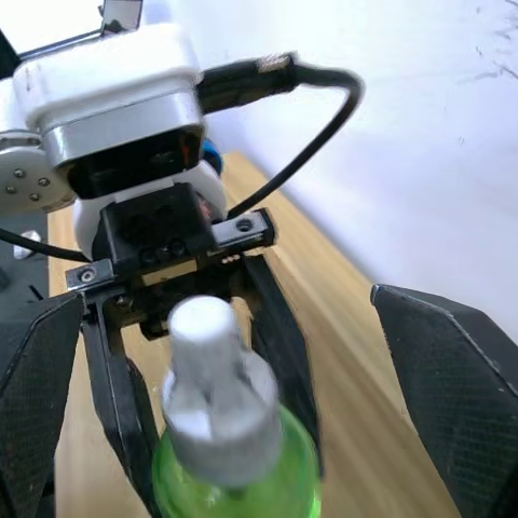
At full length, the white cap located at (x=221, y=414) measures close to 4.3 centimeters.
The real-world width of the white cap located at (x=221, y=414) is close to 2.6 centimeters.
